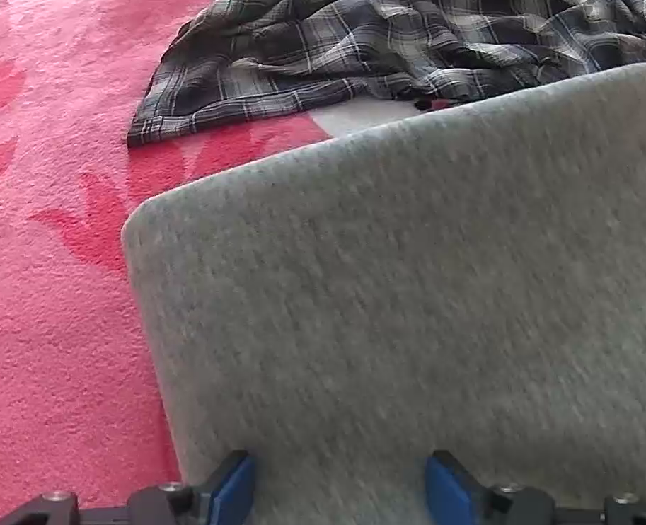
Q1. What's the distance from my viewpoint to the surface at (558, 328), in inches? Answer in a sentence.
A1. In camera coordinates, the surface at (558, 328) has a depth of 5.7 in.

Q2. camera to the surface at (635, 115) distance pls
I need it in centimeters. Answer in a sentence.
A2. The surface at (635, 115) sits 16.5 cm from the camera.

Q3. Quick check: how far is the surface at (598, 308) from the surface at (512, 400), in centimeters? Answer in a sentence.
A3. The surface at (512, 400) lies at a distance from the surface at (598, 308) of about 4.0 cm.

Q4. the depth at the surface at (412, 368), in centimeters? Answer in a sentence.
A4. The surface at (412, 368) sits 14.5 cm from the camera.

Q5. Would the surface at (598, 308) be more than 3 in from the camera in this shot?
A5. yes

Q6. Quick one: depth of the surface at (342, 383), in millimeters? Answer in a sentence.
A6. The surface at (342, 383) lies at roughly 146 mm from the camera.

